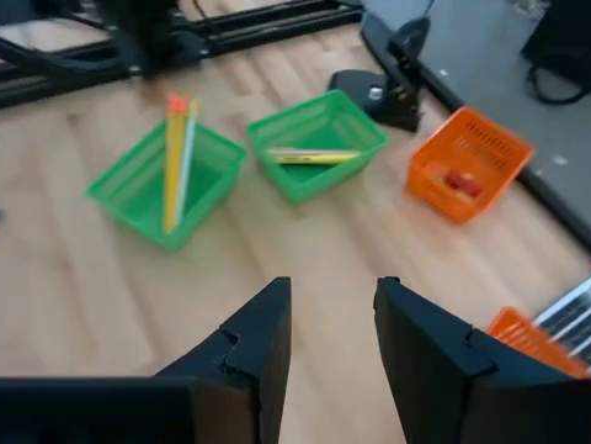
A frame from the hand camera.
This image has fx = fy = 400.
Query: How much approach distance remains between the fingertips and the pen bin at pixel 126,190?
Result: 14 inches
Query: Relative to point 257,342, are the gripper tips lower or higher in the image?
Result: higher
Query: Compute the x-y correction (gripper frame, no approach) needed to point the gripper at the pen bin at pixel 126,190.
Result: left 8 inches, down 3 inches
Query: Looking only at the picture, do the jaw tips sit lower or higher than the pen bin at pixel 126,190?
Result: lower
